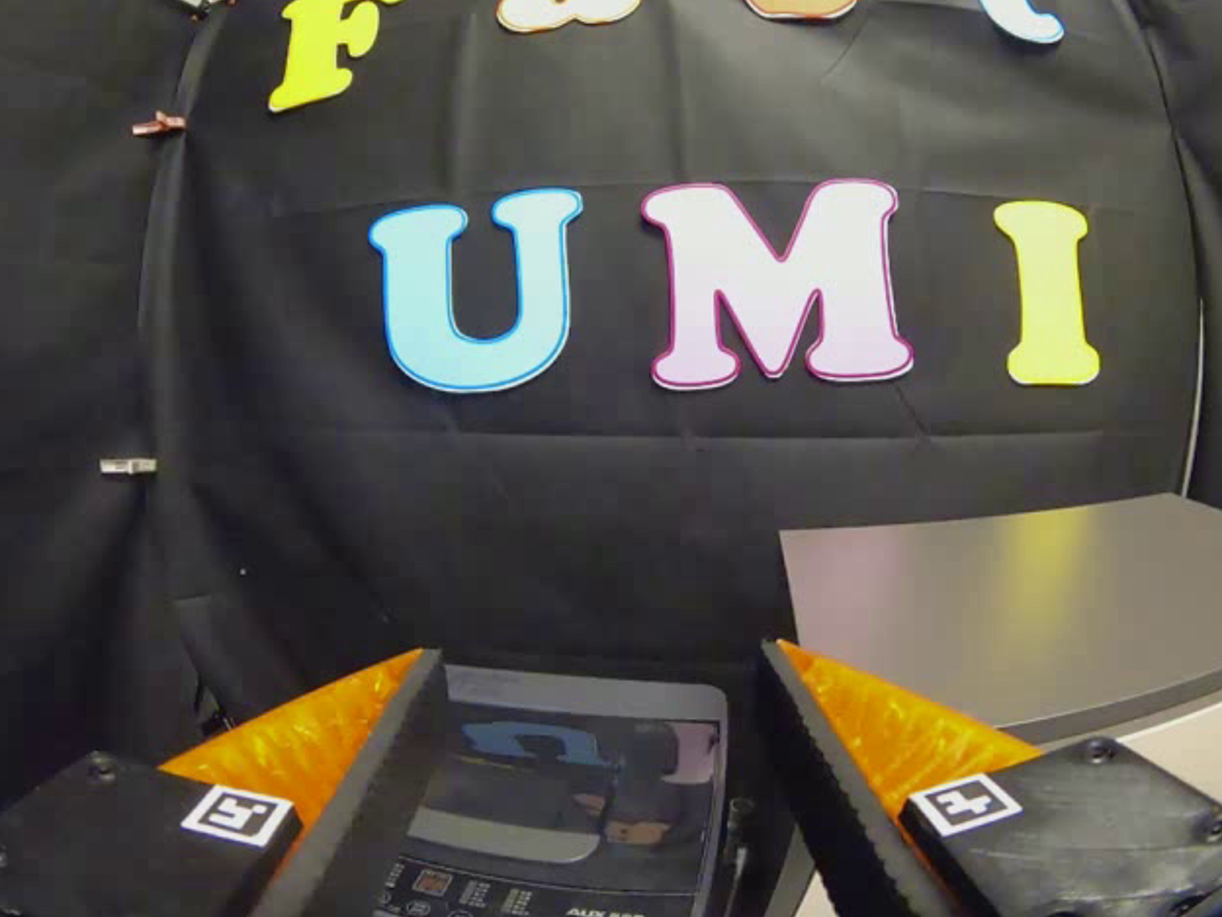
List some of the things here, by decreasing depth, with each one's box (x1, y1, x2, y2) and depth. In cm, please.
- blue letter U: [370, 188, 583, 393], 87.8 cm
- pink letter M: [643, 180, 913, 391], 80.2 cm
- yellow letter I: [993, 201, 1101, 385], 74.5 cm

